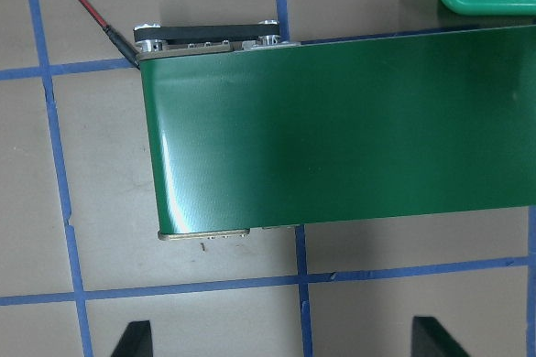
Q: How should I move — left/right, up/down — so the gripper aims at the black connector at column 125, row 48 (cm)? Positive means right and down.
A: (-13.0, -15.2)
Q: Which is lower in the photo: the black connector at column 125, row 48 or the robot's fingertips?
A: the robot's fingertips
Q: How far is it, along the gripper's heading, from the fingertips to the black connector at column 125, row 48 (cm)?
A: 27.0
